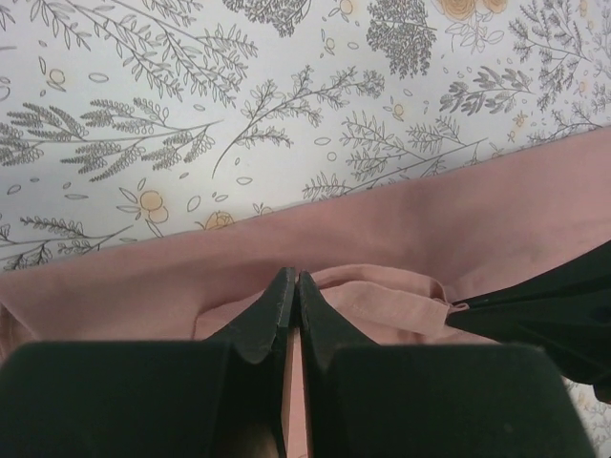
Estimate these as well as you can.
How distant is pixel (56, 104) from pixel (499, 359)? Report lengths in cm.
19.6
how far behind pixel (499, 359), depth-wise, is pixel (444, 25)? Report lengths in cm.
22.8
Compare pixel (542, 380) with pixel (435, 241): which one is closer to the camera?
pixel (542, 380)
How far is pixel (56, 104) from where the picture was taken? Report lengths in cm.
16.6
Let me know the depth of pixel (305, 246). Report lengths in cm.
22.6
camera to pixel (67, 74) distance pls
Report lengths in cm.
16.6
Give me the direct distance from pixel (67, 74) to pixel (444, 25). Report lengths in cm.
23.9
